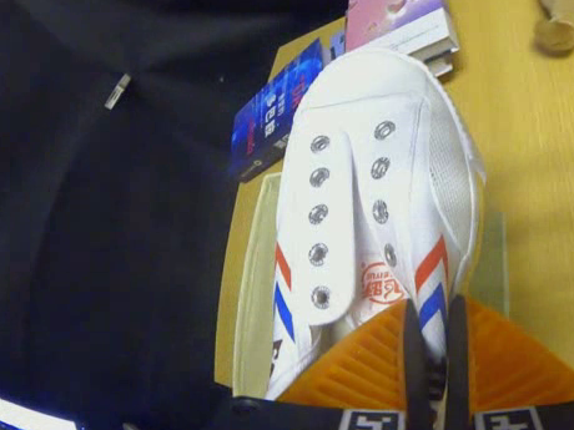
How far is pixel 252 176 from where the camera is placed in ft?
2.408

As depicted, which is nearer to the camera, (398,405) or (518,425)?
(518,425)

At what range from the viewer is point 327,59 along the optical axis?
0.633 meters

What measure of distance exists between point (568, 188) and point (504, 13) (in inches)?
13.67

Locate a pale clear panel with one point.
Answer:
(251, 297)

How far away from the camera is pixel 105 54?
0.941 metres

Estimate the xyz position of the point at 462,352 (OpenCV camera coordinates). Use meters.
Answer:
(0.046, 0.047, 0.105)

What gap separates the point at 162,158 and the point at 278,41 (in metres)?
0.462

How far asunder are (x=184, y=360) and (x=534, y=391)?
1.033m

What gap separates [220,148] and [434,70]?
80.4 cm

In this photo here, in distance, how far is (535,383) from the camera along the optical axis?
0.082 metres

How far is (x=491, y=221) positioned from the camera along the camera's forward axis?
395 millimetres

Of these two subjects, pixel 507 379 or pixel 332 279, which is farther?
pixel 332 279

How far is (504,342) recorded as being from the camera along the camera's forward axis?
10.4cm

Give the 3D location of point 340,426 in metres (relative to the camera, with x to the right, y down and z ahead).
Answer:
(0.006, 0.052, 0.076)

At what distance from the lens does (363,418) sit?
0.078 m

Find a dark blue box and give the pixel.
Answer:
(273, 116)

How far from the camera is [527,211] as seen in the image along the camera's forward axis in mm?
368

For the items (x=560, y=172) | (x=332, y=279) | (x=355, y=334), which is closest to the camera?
(x=355, y=334)
